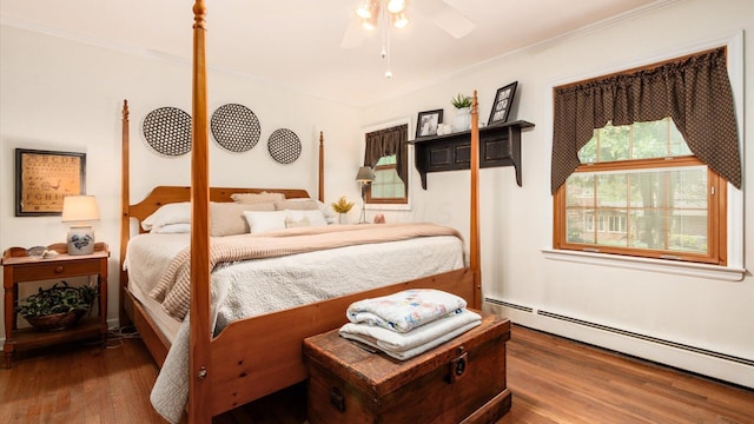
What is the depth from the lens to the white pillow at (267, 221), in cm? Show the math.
Opposite edges: (244, 218), (286, 218)
Real size across the line of sight ~ 33.8 cm
Size in pixels = 286 - 244 = 42 px
Focal length ~ 360 px
Distance = focal length * real size / size in pixels = 360 * 33.8 / 42 = 289.7 cm
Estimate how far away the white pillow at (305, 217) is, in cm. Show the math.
Opposite edges: (285, 219), (325, 218)
Real size across the line of sight ~ 36.3 cm
Size in pixels = sqrt((325 - 285)**2 + (219 - 218)**2) = 40 px
Distance = focal length * real size / size in pixels = 360 * 36.3 / 40 = 326.7 cm
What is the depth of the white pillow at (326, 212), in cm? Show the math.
Opposite edges: (319, 200), (332, 224)
Real size across the line of sight ~ 28.3 cm
Size in pixels = sqrt((332 - 319)**2 + (224 - 200)**2) = 27 px
Distance = focal length * real size / size in pixels = 360 * 28.3 / 27 = 377.3 cm
